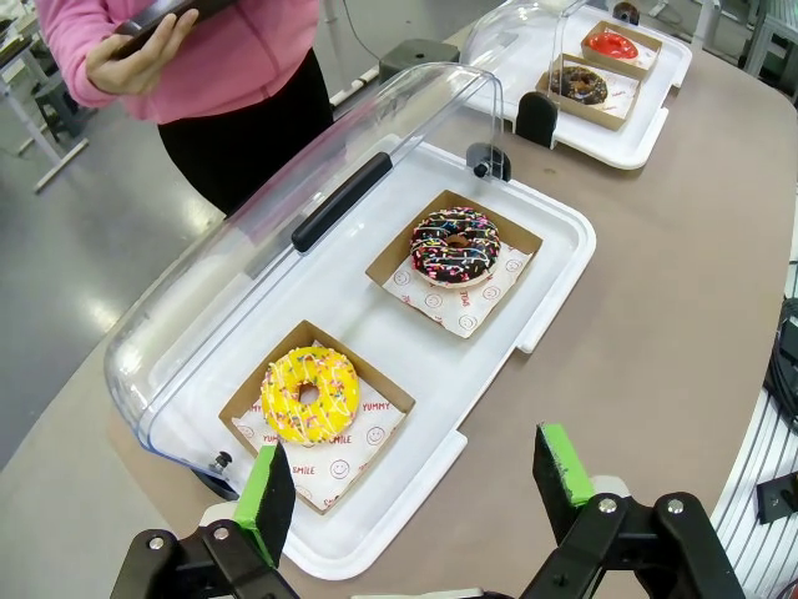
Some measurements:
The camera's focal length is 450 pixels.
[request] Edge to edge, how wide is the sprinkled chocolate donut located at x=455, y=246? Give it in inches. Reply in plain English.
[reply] The breadth of the sprinkled chocolate donut located at x=455, y=246 is about 3.6 inches.
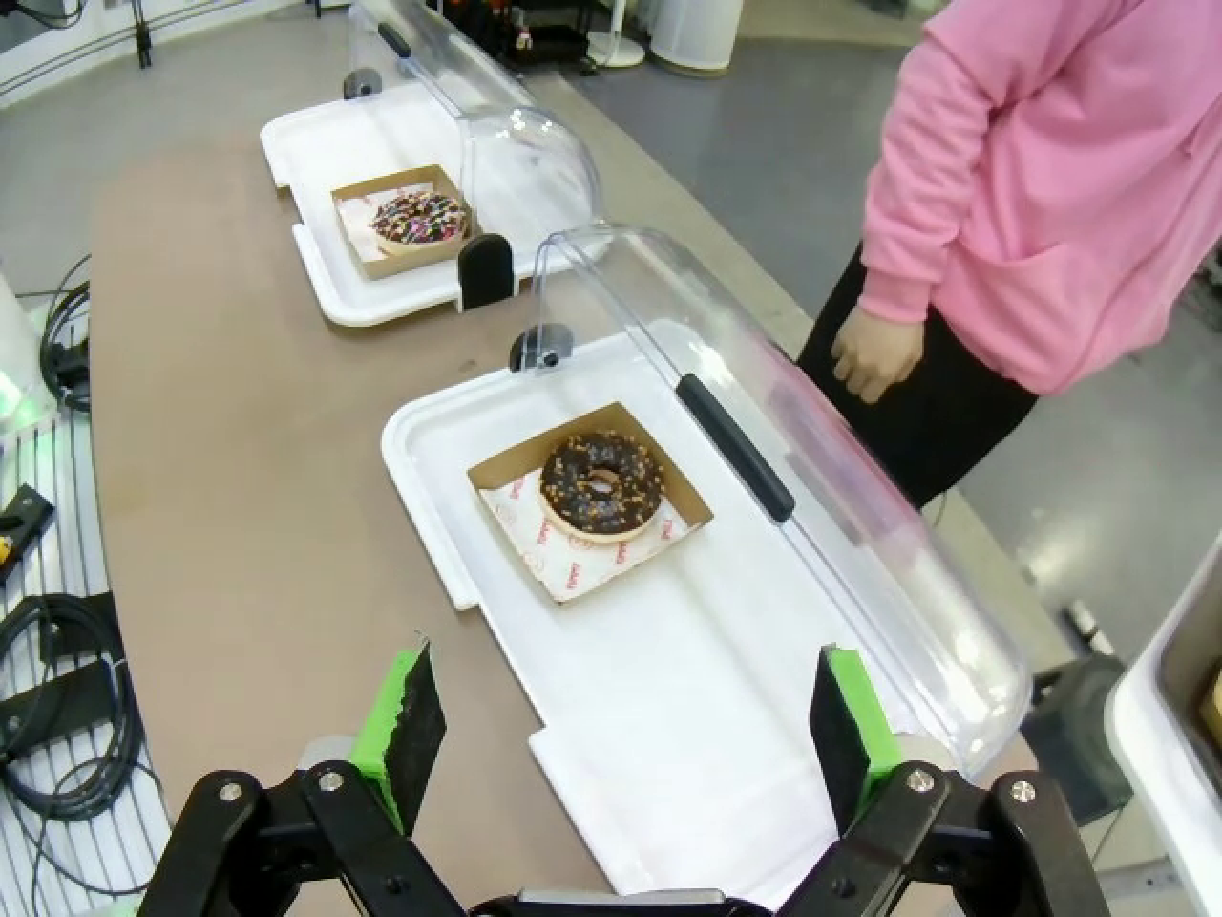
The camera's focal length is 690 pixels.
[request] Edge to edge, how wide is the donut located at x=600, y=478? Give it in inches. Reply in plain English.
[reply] The breadth of the donut located at x=600, y=478 is about 3.6 inches.
